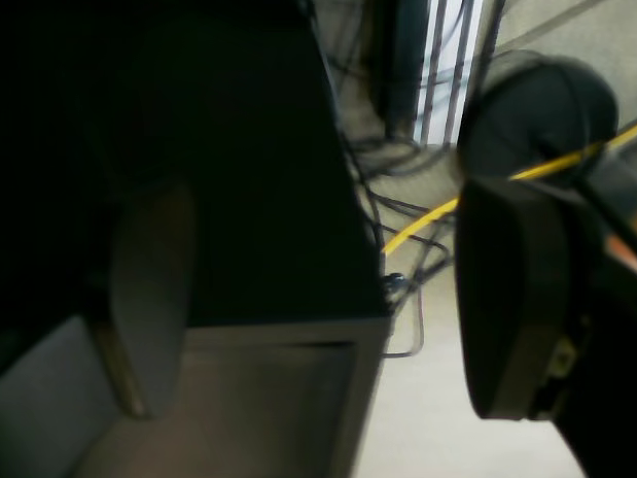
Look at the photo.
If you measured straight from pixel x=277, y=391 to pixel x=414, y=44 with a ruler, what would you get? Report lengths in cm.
46.8
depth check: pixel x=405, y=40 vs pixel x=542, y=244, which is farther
pixel x=405, y=40
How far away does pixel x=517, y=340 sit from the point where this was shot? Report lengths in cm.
7.8
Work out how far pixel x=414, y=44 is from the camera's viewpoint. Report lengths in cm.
61.6
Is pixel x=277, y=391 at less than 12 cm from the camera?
Nope
